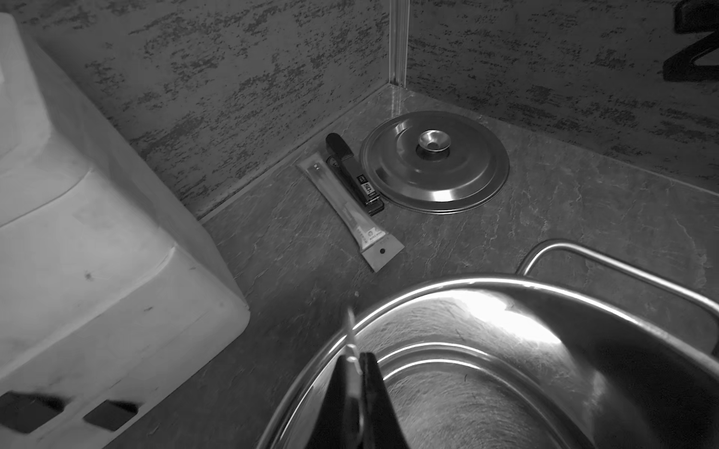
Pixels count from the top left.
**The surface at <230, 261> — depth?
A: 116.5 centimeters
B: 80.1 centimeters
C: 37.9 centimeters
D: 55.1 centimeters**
C: 37.9 centimeters

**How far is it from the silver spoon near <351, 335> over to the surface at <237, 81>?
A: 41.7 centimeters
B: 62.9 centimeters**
A: 41.7 centimeters

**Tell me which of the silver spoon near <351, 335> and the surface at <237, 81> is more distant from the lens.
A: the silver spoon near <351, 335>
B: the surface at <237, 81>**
B: the surface at <237, 81>

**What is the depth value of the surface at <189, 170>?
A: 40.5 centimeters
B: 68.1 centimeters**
A: 40.5 centimeters

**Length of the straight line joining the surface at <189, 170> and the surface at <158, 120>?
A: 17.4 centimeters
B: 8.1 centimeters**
B: 8.1 centimeters

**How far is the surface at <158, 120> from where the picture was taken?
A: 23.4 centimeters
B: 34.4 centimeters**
B: 34.4 centimeters

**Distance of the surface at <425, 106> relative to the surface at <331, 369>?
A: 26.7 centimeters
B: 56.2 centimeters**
B: 56.2 centimeters

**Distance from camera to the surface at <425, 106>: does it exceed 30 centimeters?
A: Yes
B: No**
A: Yes

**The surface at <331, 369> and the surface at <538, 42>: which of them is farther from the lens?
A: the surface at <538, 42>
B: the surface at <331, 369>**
A: the surface at <538, 42>

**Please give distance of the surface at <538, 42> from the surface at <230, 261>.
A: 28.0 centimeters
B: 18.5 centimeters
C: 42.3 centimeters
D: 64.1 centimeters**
D: 64.1 centimeters

